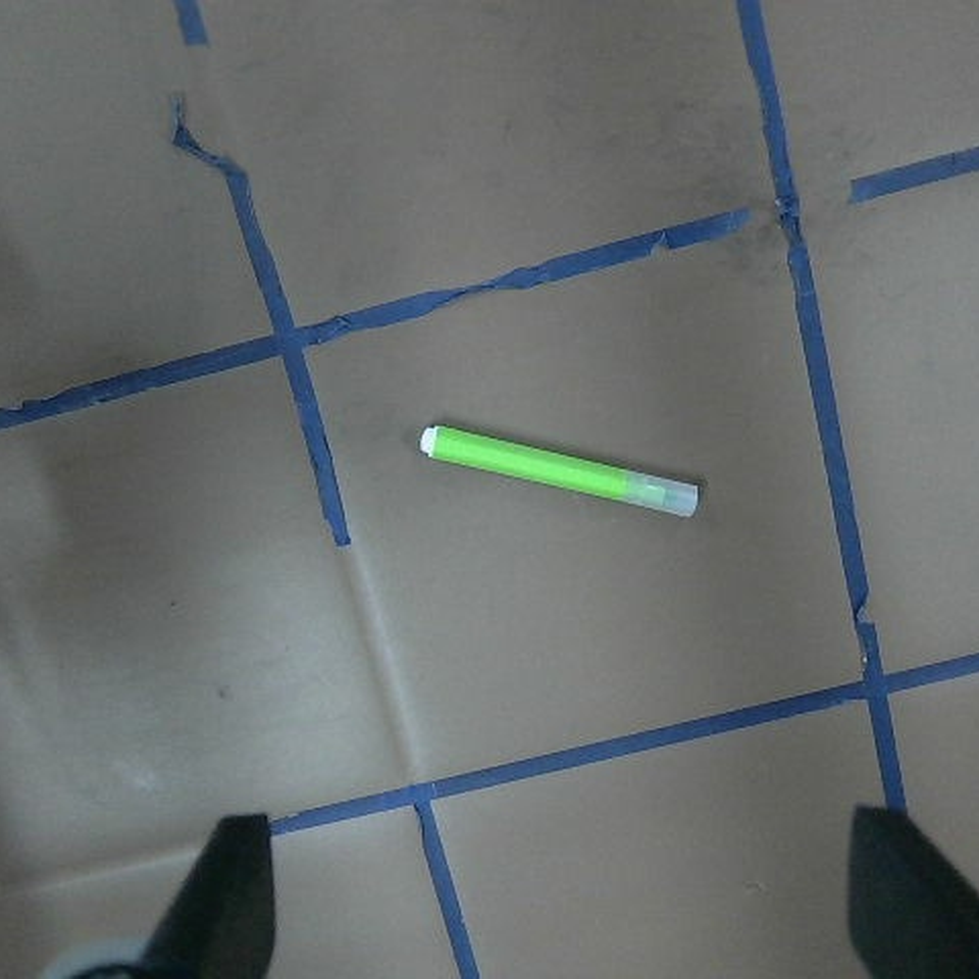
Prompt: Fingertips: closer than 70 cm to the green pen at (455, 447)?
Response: yes

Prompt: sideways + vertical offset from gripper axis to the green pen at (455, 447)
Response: 2.7 cm to the left, then 5.2 cm up

